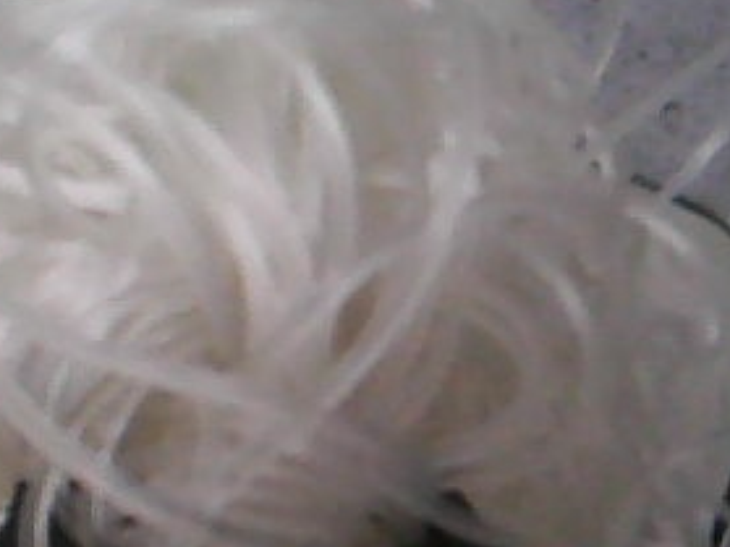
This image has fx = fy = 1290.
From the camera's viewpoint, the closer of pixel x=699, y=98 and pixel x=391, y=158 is pixel x=391, y=158.
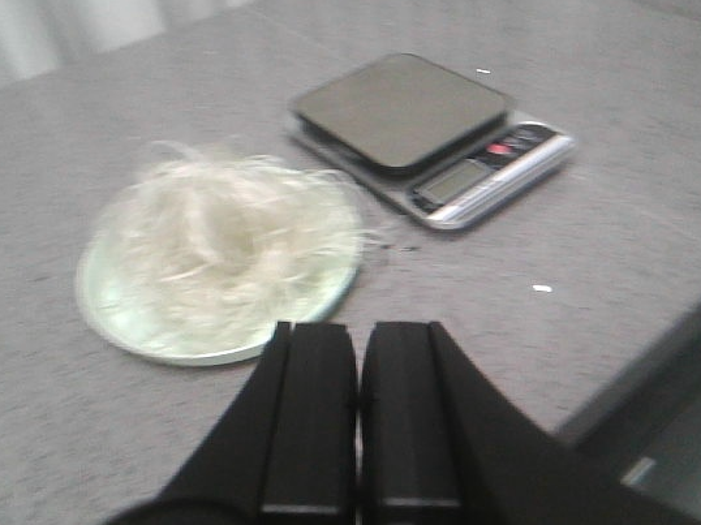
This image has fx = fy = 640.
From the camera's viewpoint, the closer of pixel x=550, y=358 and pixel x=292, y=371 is pixel x=292, y=371.
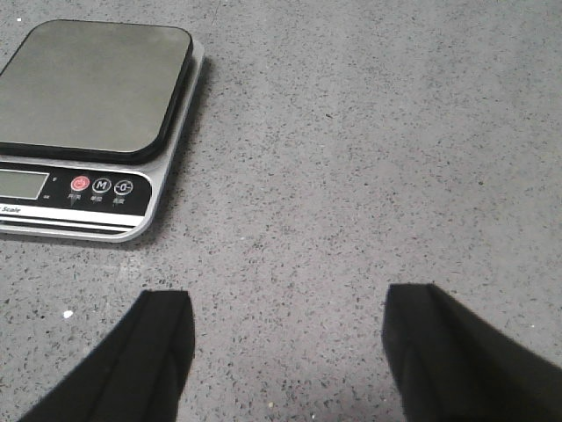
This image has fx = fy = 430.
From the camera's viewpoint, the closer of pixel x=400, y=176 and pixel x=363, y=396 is pixel x=363, y=396.
